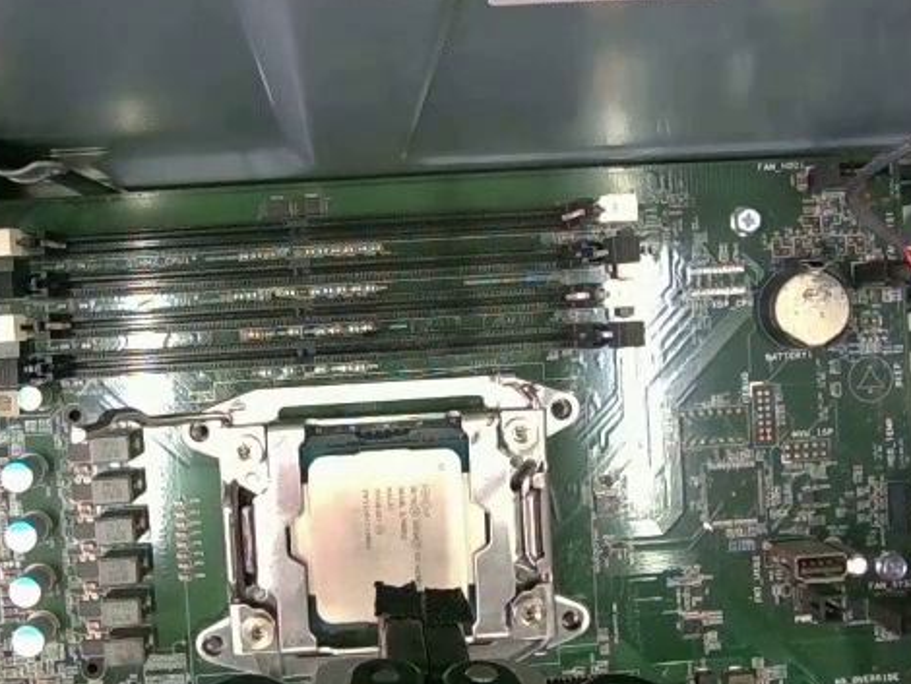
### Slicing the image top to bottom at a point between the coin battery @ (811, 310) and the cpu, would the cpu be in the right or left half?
left

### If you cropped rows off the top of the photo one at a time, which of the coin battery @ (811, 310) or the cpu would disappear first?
the coin battery

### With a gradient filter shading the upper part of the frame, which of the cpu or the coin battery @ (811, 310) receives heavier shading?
the coin battery

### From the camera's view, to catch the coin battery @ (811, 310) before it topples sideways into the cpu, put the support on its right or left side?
left

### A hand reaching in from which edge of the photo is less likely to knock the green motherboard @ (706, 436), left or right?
left

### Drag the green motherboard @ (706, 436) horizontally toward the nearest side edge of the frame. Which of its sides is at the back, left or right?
left

